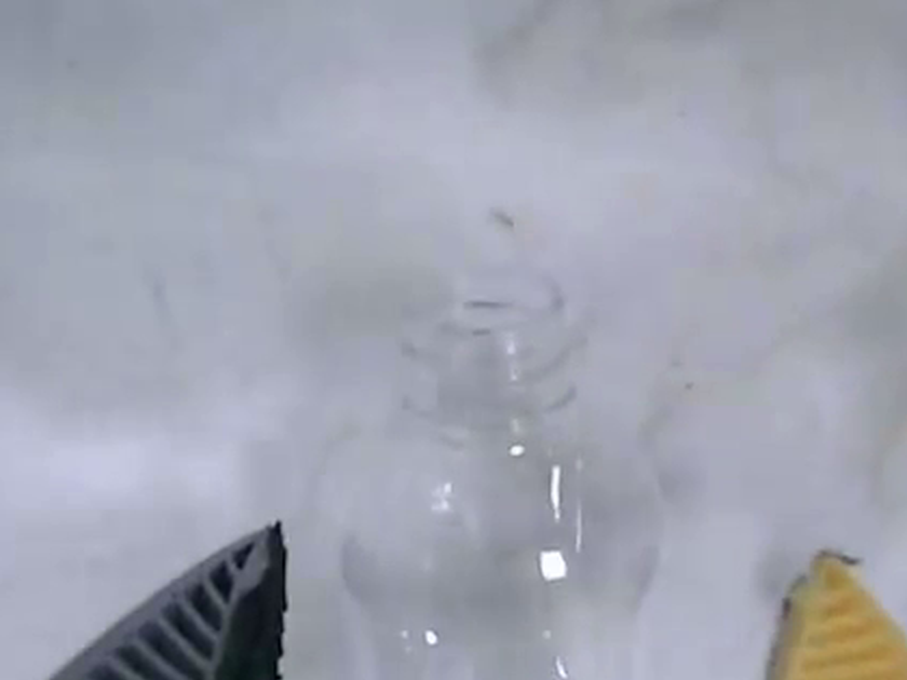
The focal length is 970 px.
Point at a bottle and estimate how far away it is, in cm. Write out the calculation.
Position in the image: (497, 529)
Endpoints: (346, 596), (640, 596)
Span in pixels = 640 - 346 = 294 px
Actual span ~ 4.8 cm
Depth = focal length * actual span / span in pixels = 970 * 4.8 / 294 = 15.8 cm
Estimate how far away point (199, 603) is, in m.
0.117
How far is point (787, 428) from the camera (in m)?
0.145
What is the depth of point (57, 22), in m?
0.121
